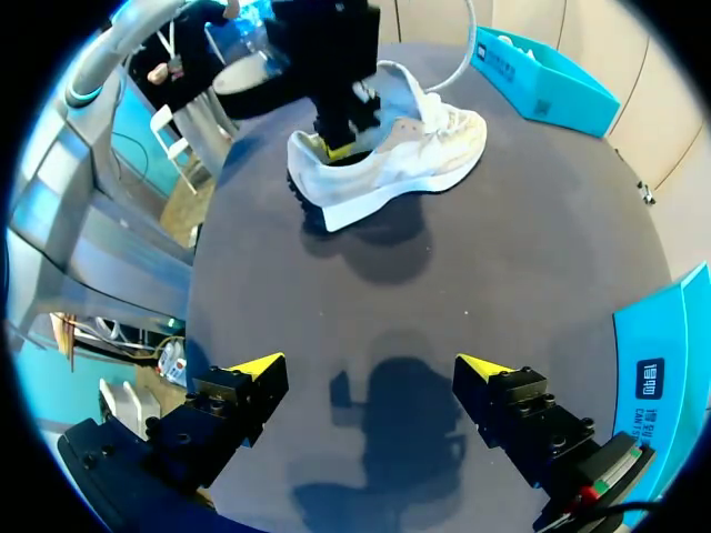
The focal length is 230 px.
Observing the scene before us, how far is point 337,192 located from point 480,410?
23.1cm

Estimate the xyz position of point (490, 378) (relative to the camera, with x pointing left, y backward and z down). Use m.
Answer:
(-0.048, -0.079, 0.042)

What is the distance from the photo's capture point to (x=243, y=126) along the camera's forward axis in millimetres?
434

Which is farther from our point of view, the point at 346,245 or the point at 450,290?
the point at 346,245

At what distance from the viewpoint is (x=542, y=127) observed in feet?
1.050

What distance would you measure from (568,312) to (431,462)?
24.2 cm

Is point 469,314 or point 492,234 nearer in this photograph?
point 469,314

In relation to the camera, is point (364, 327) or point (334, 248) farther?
point (334, 248)

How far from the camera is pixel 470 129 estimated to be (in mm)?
245

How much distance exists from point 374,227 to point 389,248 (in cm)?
3.4

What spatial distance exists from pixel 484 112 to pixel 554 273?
338 millimetres

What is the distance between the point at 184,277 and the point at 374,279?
629 millimetres

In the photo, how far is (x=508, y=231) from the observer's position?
25.9 cm

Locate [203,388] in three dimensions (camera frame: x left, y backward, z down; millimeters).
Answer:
(58, -59, 40)

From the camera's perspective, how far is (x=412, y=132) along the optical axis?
0.203 meters

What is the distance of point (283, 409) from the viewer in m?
0.226

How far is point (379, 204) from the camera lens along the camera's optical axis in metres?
0.278

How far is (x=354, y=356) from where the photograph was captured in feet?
0.781

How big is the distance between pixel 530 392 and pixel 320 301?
232 mm

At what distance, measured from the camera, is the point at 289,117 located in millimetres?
407

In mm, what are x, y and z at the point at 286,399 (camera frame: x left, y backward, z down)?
(99, -230, 146)
